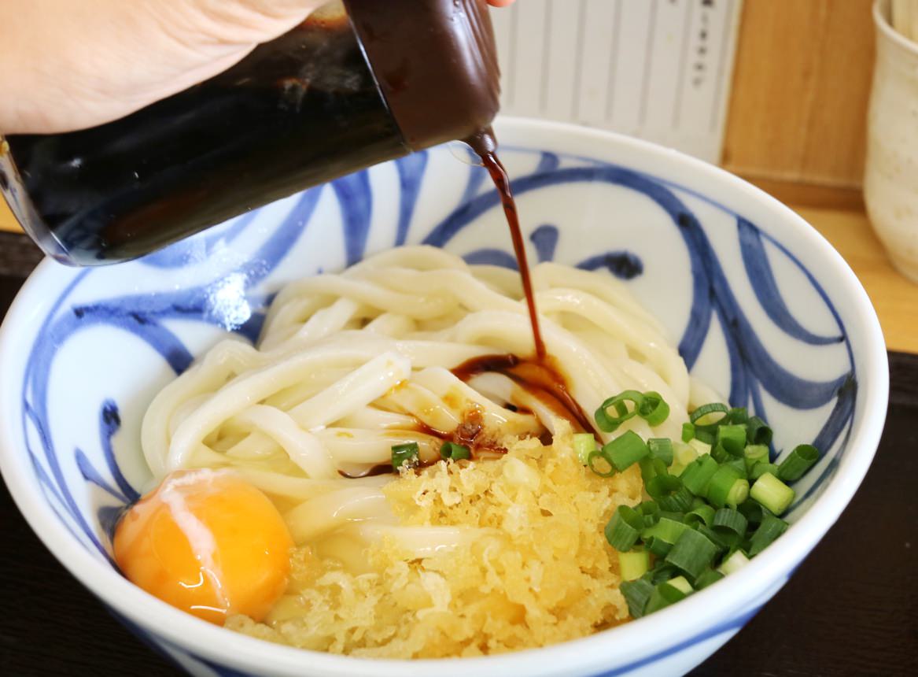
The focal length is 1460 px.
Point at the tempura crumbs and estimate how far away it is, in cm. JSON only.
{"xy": [480, 575], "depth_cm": 29.3}
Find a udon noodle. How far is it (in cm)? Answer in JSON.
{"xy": [413, 393], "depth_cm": 34.9}
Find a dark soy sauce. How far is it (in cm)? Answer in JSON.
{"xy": [513, 221], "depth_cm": 32.8}
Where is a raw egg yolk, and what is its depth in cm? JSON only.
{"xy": [205, 545], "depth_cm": 30.3}
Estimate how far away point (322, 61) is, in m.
0.275
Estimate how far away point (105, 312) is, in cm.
34.1
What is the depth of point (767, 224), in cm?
34.2
